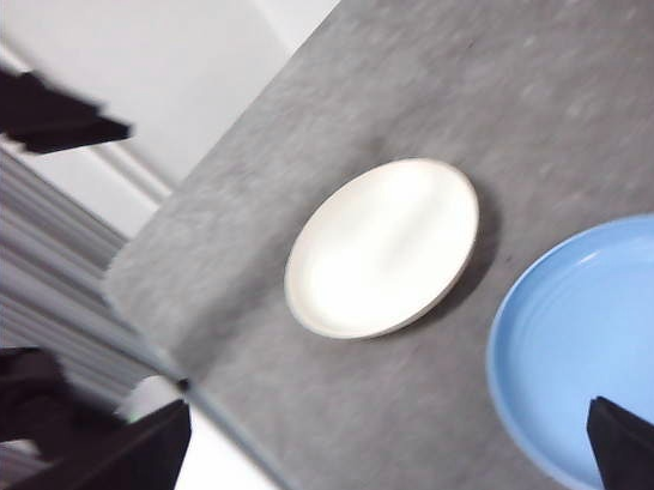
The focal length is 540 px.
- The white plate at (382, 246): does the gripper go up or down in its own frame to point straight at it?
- Down.
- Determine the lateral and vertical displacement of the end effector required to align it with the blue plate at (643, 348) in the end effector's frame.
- 16.6 cm right, then 9.4 cm down.
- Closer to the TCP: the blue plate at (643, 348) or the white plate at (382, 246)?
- The blue plate.
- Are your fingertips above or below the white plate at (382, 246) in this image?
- Below.
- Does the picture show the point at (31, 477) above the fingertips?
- No.
